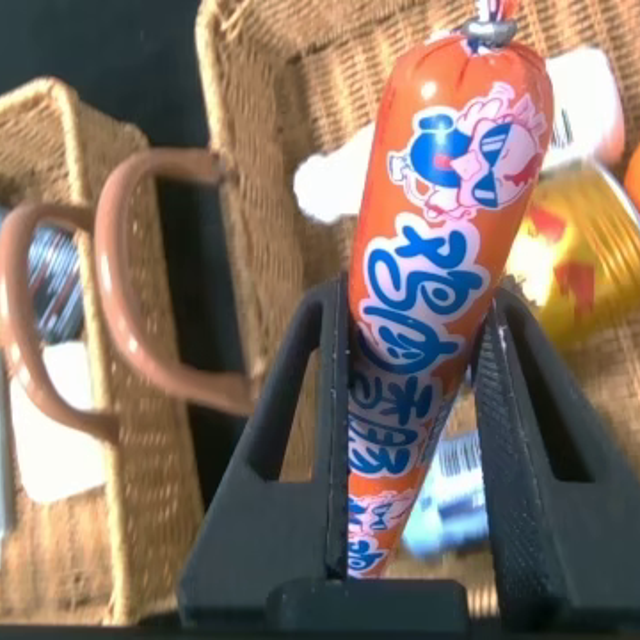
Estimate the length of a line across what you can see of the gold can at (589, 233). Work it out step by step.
True size ≈ 4.9 cm
Edges: (518, 281), (634, 205)
Apparent size = √((634 − 518)² + (281 − 205)²) = 139 px
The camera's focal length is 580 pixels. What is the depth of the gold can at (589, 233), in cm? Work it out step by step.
Distance = focal length × true size ÷ apparent size = 580 × 4.9 ÷ 139 = 20.4 cm
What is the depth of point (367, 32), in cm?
32.7
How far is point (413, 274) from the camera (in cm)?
10.1
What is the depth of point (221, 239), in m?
0.346
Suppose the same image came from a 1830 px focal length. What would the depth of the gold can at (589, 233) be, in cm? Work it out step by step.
Distance = focal length × true size ÷ apparent size = 1830 × 4.9 ÷ 139 = 64.5 cm
